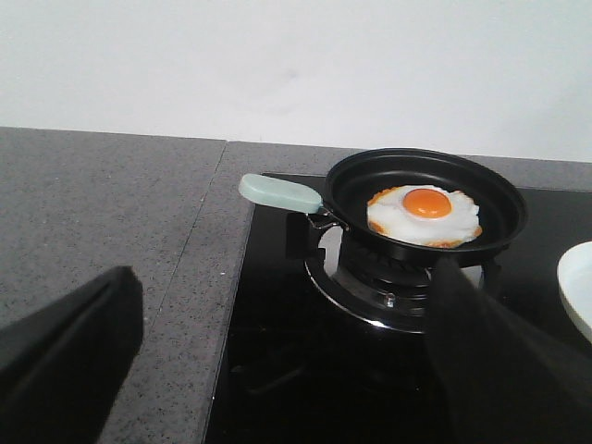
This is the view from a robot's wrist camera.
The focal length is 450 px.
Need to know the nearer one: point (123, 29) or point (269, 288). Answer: point (269, 288)
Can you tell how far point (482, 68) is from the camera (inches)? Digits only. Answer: 23.6
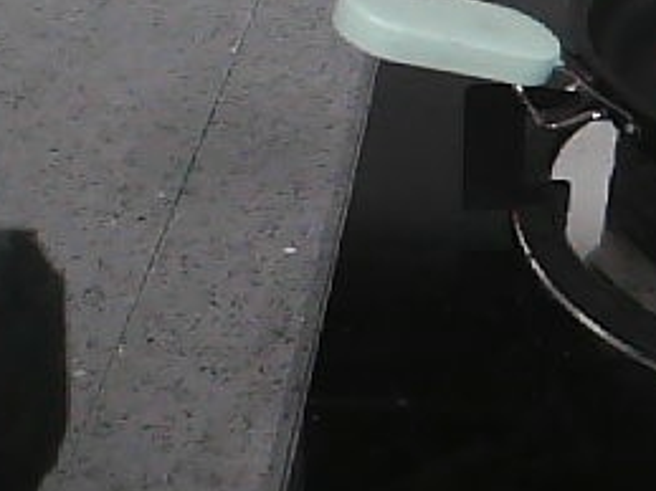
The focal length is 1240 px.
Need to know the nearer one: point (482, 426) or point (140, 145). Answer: point (482, 426)
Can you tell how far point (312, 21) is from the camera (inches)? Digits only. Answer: 21.6
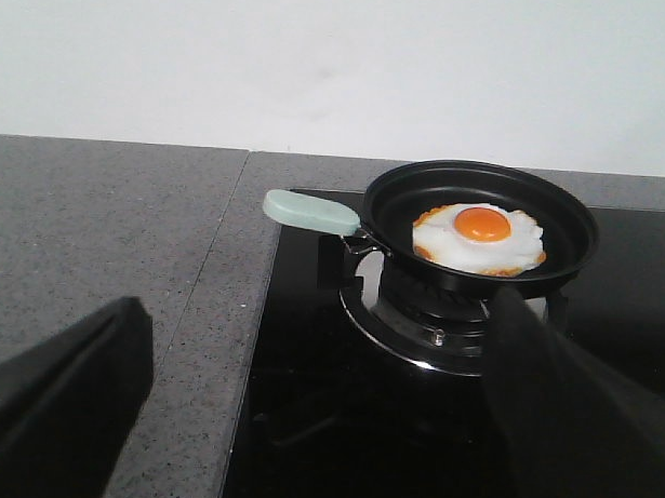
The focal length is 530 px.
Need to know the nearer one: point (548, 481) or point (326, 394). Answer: point (548, 481)
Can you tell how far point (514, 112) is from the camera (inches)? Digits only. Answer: 24.6
